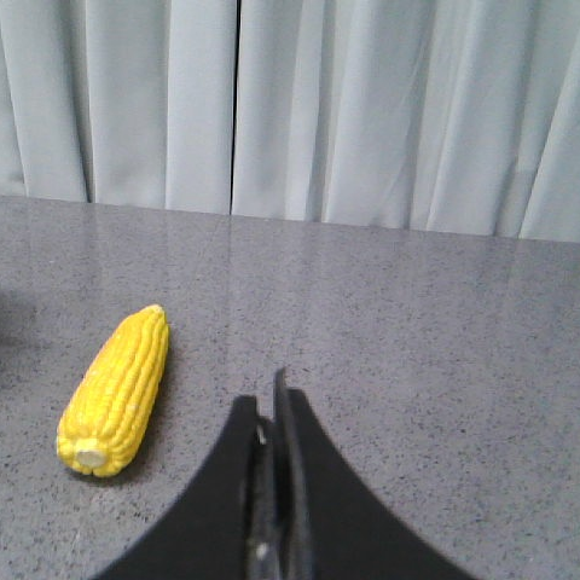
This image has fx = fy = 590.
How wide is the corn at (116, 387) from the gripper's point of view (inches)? The corn at (116, 387): about 2.0in.
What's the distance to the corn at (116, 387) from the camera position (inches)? About 14.8in.
